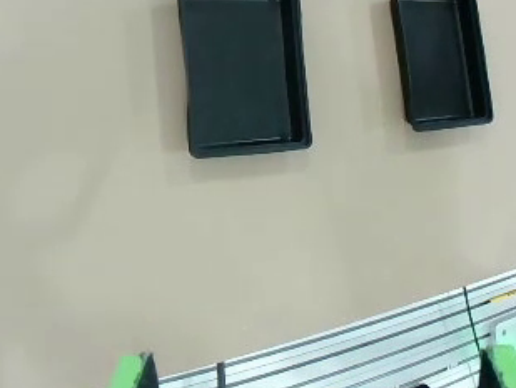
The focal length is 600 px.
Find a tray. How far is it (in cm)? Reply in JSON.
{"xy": [242, 47], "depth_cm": 65.3}
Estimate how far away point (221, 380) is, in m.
0.735
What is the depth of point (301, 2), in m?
0.691
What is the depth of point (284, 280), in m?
0.674
